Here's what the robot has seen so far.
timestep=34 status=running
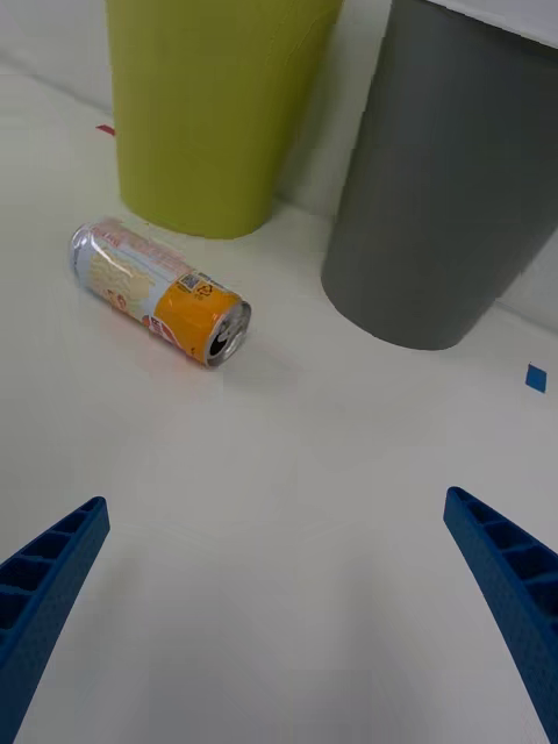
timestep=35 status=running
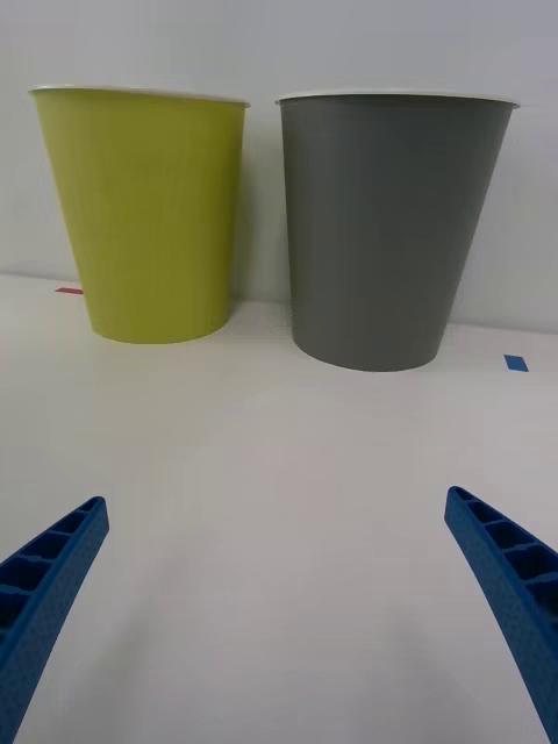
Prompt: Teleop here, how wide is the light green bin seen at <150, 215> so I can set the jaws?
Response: 17.0 centimetres.

